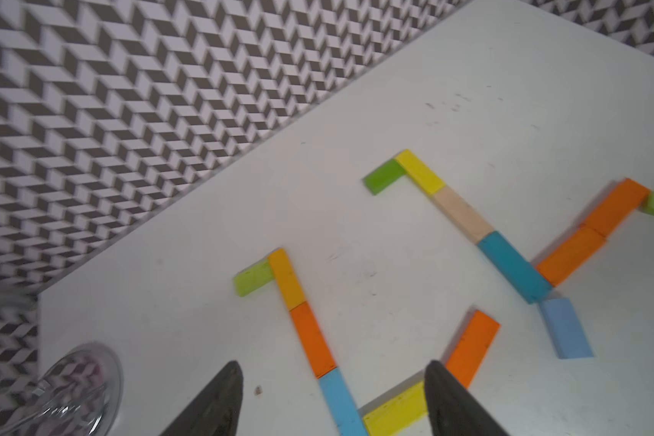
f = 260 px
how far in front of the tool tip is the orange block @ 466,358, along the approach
13.1 cm ahead.
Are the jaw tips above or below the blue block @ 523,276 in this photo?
The jaw tips appear below the blue block @ 523,276 in the photo.
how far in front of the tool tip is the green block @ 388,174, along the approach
33.1 cm ahead.
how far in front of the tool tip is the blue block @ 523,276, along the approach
18.5 cm ahead.
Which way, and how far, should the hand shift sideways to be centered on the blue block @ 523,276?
Around 24.3 cm to the right.
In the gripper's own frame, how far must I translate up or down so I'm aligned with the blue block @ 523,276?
The TCP, moving up or down in the gripper frame to center on the blue block @ 523,276, needs to go 10.6 cm down.
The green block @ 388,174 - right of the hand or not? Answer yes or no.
Yes
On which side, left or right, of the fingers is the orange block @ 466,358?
For the orange block @ 466,358, it's right.
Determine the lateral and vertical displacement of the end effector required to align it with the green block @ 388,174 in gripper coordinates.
The gripper should go 10.9 cm to the right and 3.4 cm down.
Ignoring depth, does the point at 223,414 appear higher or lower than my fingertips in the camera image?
The point at 223,414 is lower in the camera image.
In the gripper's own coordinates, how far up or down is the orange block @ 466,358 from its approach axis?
Move the gripper 17.2 cm down.
